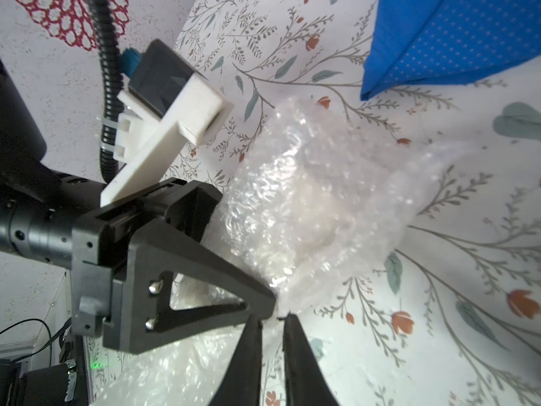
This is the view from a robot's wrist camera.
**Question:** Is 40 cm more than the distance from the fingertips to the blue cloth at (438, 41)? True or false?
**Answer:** True.

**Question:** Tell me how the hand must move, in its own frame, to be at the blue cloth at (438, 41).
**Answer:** Right: 9.8 cm; up: 10.6 cm; forward: 9.8 cm.

